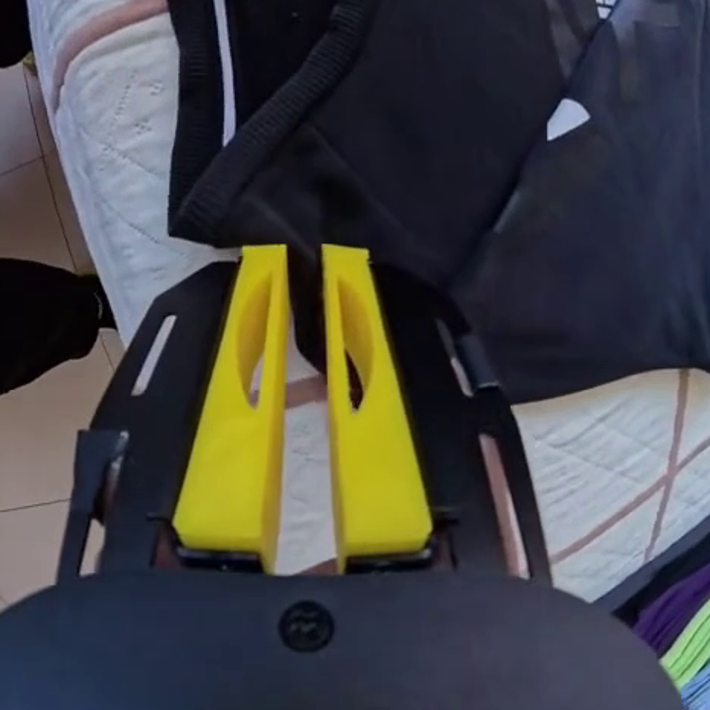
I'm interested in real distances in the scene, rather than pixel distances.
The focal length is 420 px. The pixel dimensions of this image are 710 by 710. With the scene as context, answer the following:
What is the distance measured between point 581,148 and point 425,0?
86 millimetres

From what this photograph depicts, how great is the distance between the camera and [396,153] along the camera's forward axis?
0.14 m

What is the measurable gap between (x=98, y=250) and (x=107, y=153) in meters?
0.04

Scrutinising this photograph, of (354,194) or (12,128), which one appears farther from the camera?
(12,128)

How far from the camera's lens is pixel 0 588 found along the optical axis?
770 mm

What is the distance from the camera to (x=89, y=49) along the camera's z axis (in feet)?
0.36

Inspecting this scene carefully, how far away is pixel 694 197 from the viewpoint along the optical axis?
17.8 cm

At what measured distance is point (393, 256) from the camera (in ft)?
0.49

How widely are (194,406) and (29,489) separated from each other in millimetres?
931

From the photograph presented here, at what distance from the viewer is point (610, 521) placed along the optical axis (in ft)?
0.80

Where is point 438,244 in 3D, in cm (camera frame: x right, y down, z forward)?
(3.1, -4.0, 15.3)

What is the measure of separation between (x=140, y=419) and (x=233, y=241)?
7.8 centimetres

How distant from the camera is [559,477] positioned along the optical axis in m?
0.21

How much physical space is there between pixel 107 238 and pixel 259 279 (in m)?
0.09

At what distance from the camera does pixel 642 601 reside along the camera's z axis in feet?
0.90

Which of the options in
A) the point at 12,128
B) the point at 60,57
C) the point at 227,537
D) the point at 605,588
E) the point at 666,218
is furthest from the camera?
the point at 12,128

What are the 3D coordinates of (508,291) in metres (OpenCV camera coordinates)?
(0.061, -0.024, 0.161)

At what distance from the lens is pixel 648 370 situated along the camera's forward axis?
0.20 m

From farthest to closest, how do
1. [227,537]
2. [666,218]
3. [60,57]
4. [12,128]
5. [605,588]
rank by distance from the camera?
[12,128] → [605,588] → [666,218] → [60,57] → [227,537]

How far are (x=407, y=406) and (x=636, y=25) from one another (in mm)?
211

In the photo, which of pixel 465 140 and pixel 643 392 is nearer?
pixel 465 140

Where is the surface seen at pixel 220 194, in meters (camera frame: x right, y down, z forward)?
(-0.043, -0.051, 0.124)

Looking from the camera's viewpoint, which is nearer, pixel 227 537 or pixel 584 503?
pixel 227 537
